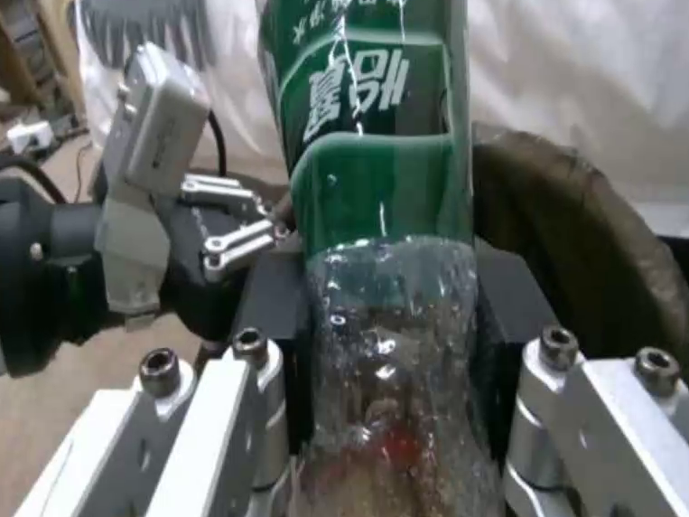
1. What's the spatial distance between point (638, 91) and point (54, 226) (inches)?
About 17.0in.
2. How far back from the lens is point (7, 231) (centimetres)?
Looks like 24.3cm.
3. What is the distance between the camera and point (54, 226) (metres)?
The camera is 0.261m from point (54, 226).
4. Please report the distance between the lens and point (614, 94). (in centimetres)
The depth is 36.5cm.
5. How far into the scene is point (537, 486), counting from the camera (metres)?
About 0.089m.
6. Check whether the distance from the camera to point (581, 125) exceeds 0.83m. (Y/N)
N
